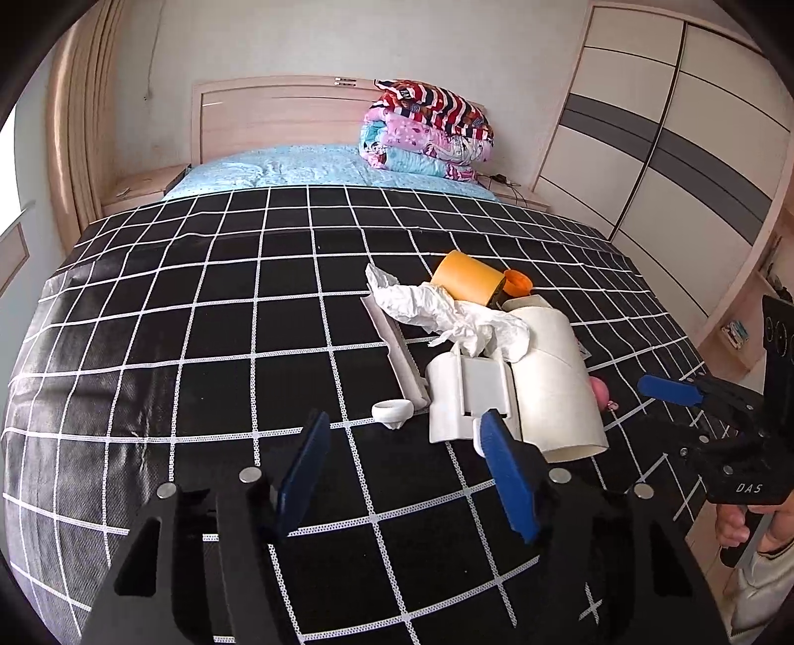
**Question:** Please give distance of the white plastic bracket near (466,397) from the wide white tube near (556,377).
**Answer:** Approx. 5 centimeters.

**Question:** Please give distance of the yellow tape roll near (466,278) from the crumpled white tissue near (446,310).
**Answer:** Approx. 3 centimeters.

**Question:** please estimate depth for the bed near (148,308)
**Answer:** Approx. 17 centimeters.

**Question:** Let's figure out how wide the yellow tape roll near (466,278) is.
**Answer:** Approx. 4 centimeters.

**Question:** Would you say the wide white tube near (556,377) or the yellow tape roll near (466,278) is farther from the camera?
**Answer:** The yellow tape roll.

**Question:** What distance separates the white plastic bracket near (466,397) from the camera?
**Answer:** Approx. 16 centimeters.

